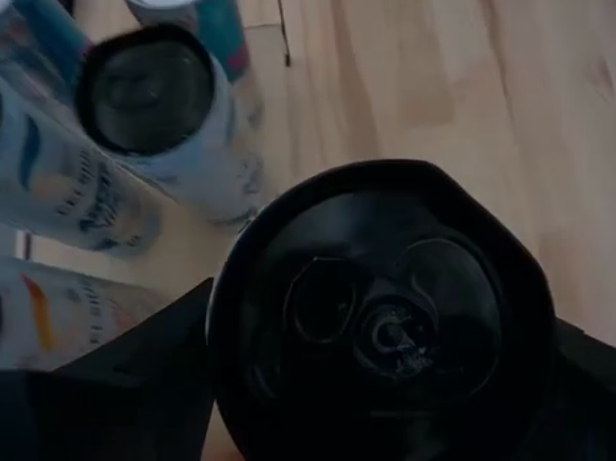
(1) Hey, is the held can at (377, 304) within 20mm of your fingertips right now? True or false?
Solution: False
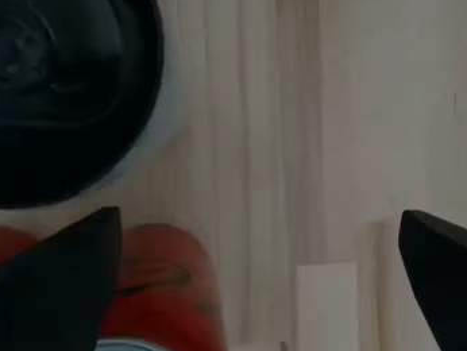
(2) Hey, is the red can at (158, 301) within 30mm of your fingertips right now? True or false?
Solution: False
